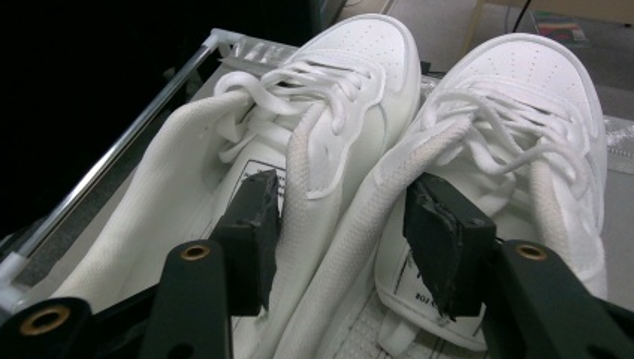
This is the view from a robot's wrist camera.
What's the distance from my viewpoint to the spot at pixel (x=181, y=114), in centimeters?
It's about 12.8 centimeters away.
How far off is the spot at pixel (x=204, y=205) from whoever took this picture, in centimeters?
I'd say 17.2 centimeters.
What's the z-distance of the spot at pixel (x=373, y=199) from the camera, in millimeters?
The spot at pixel (x=373, y=199) sits about 93 millimeters away.
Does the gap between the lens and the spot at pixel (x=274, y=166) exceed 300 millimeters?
No
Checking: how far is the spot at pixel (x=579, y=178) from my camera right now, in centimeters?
I'd say 11.2 centimeters.
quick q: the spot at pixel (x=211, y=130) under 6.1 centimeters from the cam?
No
